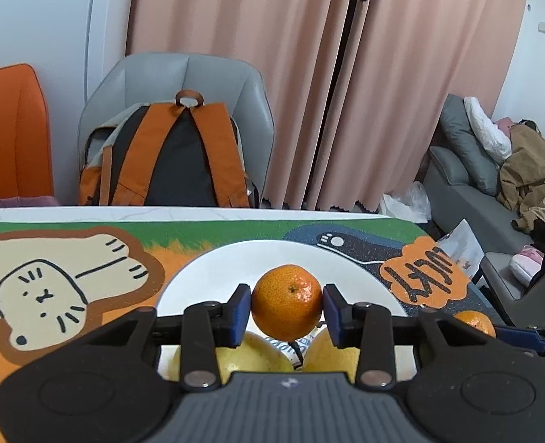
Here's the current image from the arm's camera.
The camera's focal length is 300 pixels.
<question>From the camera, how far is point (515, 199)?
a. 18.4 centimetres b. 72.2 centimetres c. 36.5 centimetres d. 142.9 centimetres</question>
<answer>d</answer>
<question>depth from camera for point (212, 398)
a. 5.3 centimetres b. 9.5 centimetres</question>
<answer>a</answer>
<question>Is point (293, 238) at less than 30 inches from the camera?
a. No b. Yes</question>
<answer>b</answer>
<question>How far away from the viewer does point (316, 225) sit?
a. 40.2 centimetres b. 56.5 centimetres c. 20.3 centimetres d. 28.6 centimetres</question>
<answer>a</answer>
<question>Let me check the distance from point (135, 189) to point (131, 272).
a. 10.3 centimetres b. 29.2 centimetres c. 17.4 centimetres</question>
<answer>b</answer>
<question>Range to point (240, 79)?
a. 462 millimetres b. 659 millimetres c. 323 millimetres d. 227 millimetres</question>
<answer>b</answer>
